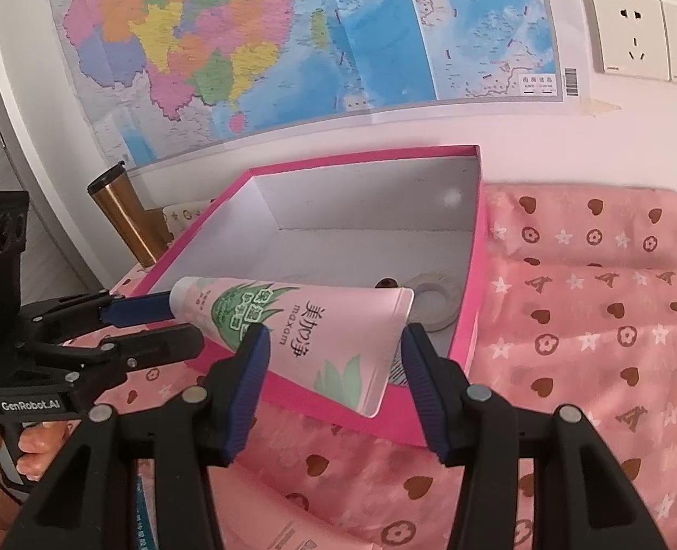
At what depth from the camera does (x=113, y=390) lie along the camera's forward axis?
0.327 m

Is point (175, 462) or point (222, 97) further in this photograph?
point (222, 97)

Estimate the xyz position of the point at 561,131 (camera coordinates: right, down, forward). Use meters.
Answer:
(0.225, -0.138, 0.248)

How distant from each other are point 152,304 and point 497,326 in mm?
266

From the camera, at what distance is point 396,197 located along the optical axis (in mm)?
353

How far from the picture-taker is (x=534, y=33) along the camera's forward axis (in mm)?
195

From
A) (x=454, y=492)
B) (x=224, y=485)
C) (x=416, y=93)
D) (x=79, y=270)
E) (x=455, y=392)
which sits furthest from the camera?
(x=79, y=270)

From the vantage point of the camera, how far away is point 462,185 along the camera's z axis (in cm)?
30.6

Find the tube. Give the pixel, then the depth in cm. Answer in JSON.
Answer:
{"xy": [308, 334], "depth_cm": 12.7}

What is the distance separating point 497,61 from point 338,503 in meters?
0.392

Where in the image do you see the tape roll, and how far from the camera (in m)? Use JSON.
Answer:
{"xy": [434, 296], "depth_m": 0.296}

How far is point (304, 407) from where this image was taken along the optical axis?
0.236 m

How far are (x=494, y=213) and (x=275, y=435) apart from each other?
30.3 centimetres

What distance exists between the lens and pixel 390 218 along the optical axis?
0.380 m

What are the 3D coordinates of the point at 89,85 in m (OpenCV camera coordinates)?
(-0.556, -0.408, 0.475)

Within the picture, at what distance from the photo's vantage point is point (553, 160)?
0.273 meters

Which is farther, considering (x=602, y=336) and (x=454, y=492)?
(x=602, y=336)

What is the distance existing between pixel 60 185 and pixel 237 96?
1.189 meters

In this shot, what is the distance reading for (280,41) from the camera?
11.83 inches
